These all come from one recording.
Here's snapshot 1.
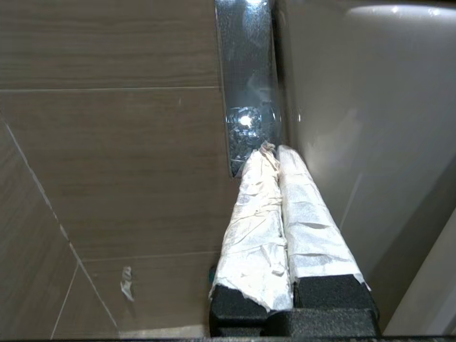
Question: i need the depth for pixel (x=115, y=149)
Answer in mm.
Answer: 414

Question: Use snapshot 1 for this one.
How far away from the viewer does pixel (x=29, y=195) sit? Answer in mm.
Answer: 421

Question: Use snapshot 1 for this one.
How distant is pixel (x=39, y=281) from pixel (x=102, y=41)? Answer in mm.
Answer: 333

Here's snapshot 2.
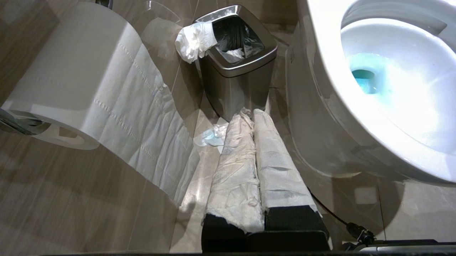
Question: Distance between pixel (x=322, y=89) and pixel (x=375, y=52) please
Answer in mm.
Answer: 307

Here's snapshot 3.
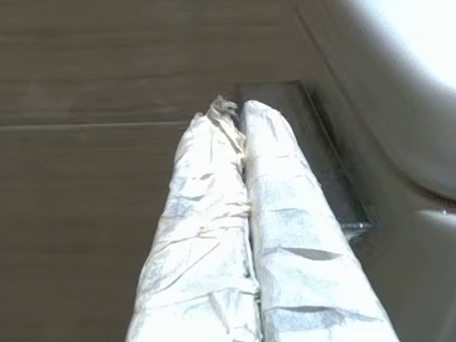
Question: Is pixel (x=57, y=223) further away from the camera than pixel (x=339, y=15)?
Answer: yep

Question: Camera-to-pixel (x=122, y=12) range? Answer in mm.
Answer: 384

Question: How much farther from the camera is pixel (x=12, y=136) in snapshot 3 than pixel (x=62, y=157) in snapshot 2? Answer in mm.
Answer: 170

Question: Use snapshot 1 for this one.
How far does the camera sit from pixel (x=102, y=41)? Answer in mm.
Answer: 330

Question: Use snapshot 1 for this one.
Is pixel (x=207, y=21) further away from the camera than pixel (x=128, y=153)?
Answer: nope

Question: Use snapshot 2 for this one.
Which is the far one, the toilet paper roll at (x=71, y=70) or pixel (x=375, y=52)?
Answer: pixel (x=375, y=52)

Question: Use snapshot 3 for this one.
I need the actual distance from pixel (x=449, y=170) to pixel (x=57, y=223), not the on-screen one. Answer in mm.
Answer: 386

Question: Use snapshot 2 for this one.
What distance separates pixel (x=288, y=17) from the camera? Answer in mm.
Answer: 1075

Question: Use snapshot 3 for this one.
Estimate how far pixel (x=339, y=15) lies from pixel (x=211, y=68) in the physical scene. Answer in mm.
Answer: 220

